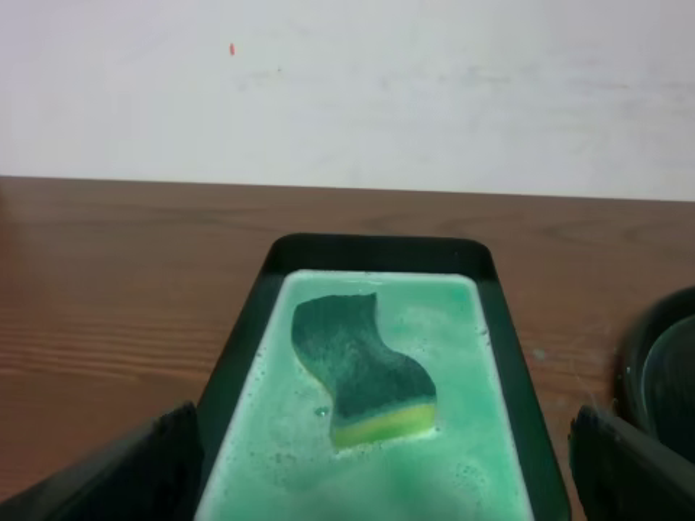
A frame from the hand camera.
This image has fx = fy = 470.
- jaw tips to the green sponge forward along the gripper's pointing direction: 175mm
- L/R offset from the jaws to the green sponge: 6mm to the left
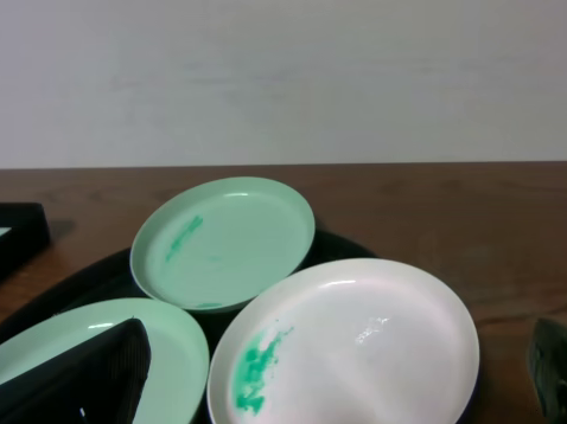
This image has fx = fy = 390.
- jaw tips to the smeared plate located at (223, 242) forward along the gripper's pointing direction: 278mm
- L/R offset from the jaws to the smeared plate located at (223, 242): 115mm to the left
